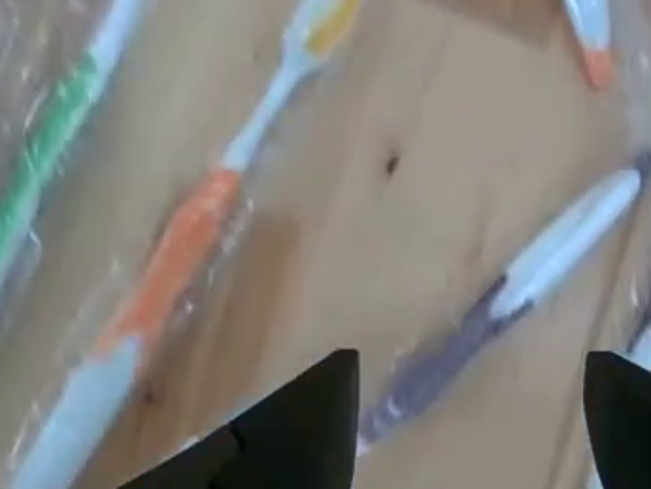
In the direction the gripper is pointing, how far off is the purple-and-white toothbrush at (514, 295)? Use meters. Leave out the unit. 0.070
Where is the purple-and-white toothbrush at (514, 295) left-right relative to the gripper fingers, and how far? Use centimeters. right by 1.9
